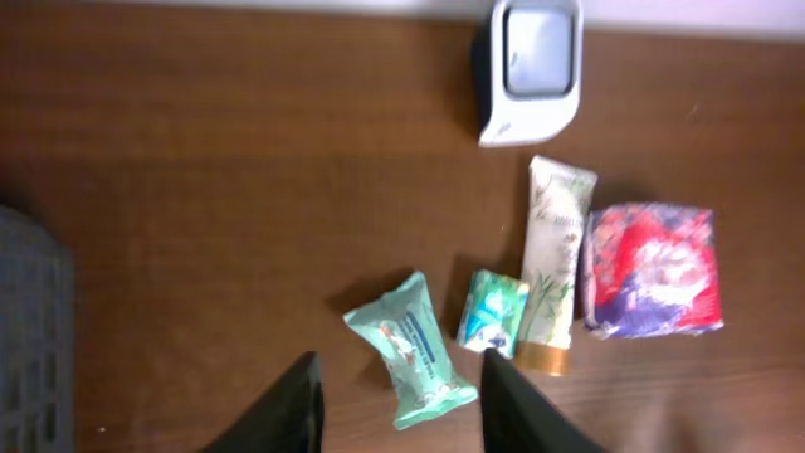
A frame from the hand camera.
For alignment with the teal packet seen at 393,321, what lateral step should the arm take? Use metres.
0.010 meters to the left to line up with the teal packet seen at 393,321.
How far should I advance the hand so its fingertips are level with the teal packet seen at 393,321? Use metres.
Estimated 0.217 meters.
